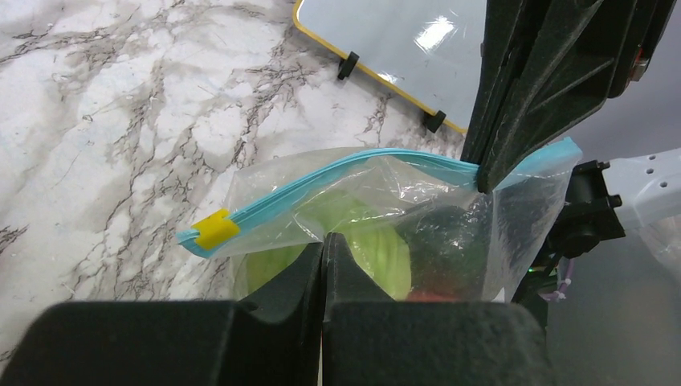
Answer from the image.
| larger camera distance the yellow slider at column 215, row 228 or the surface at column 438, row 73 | surface at column 438, row 73 |
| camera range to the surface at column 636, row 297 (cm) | 58.9 |
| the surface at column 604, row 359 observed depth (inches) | 18.8 |
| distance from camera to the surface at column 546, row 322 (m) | 0.452 |
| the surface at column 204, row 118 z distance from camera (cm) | 34.8 |
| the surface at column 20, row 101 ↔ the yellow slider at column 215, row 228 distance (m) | 0.274 |
